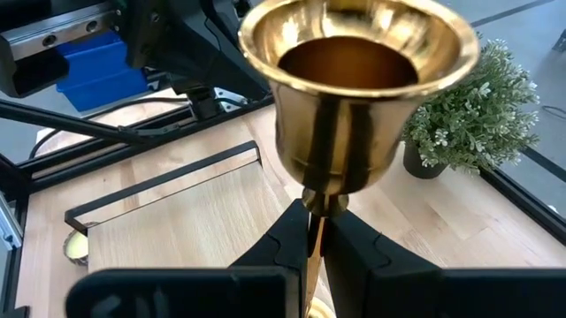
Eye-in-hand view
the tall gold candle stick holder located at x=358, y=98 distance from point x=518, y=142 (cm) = 40.3
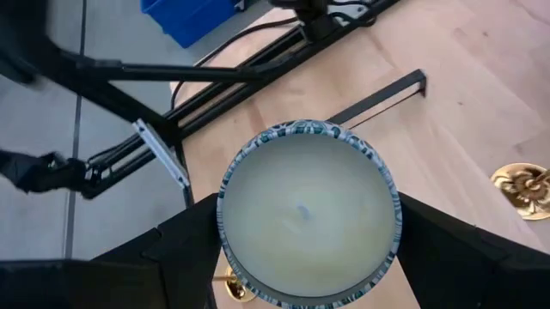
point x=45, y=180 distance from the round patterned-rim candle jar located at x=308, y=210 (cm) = 63.5
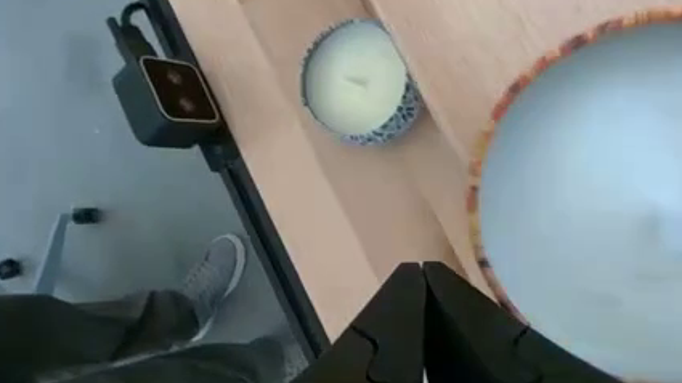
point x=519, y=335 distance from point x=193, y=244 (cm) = 138.8
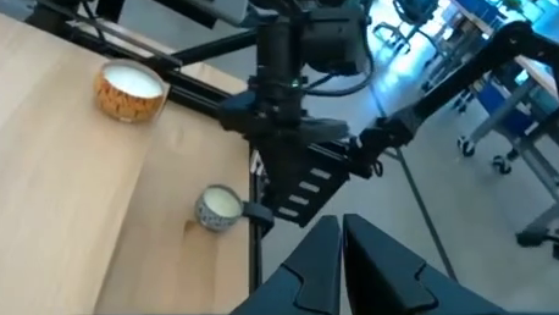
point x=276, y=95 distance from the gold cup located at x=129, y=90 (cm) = 15.5
